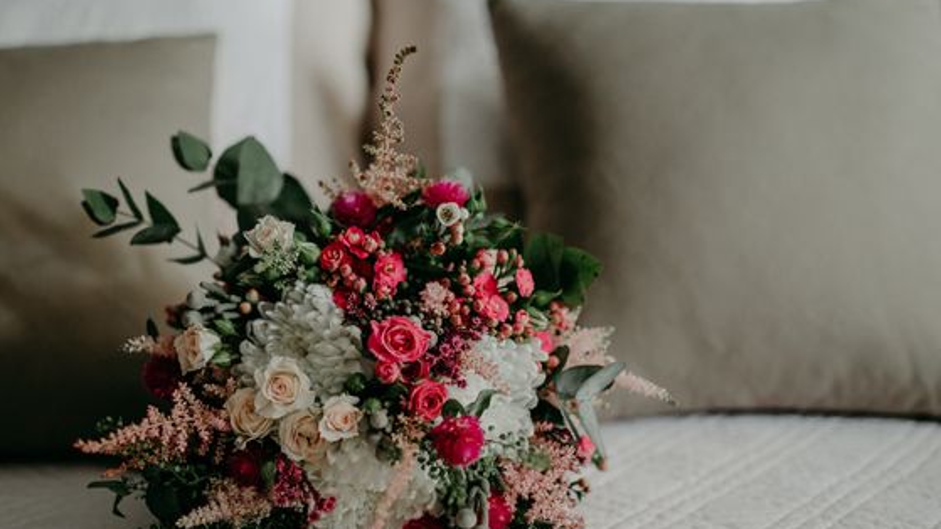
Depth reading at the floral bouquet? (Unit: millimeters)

797

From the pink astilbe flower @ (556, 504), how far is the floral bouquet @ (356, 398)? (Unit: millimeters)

145

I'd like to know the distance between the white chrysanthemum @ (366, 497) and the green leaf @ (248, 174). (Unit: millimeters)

274

